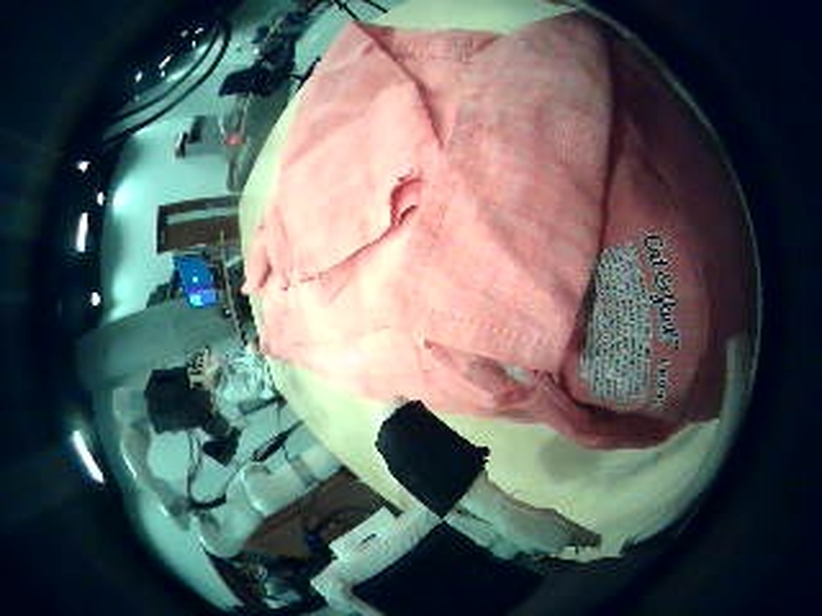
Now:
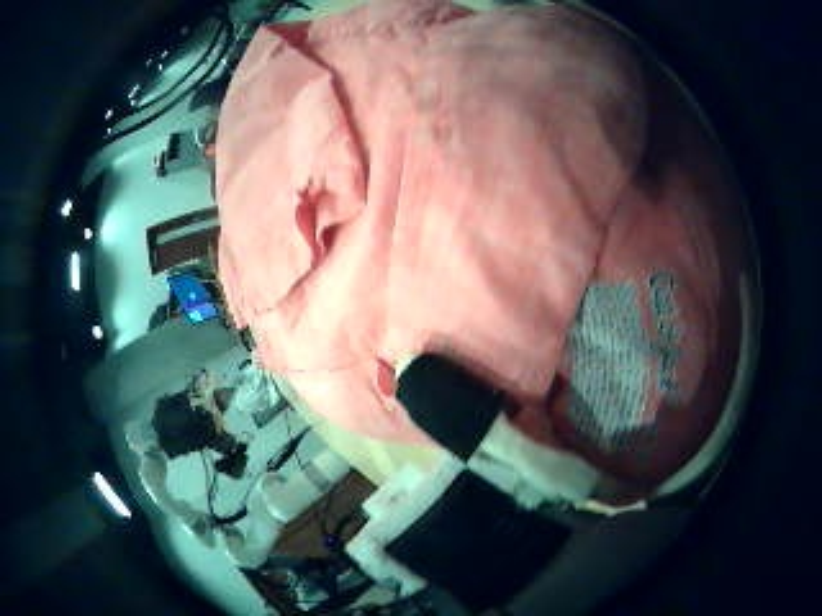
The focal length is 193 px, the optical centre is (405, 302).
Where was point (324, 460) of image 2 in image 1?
[314, 457]
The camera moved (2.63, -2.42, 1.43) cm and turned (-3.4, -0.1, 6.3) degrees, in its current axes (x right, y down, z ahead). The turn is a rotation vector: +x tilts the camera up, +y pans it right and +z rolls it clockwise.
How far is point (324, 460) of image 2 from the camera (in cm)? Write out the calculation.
In image 1: (314, 457)
Lens distortion: too large to triangulate
Depth by eye ≈ 42.5 cm
